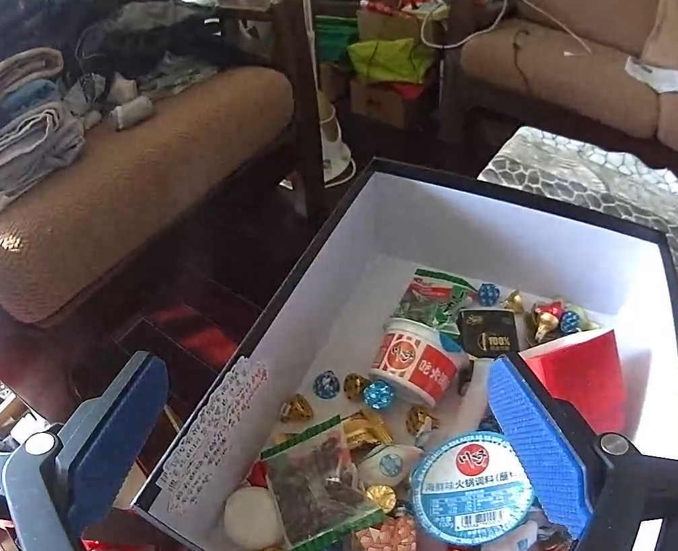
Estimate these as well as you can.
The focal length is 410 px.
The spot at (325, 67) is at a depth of 1461mm.
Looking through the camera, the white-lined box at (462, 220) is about 368mm away.
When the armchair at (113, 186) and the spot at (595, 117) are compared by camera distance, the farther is the spot at (595, 117).
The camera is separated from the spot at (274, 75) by 793mm.
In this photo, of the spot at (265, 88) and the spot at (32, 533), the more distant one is the spot at (265, 88).
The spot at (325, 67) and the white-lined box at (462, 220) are 1337mm apart.
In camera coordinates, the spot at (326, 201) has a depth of 1177mm.
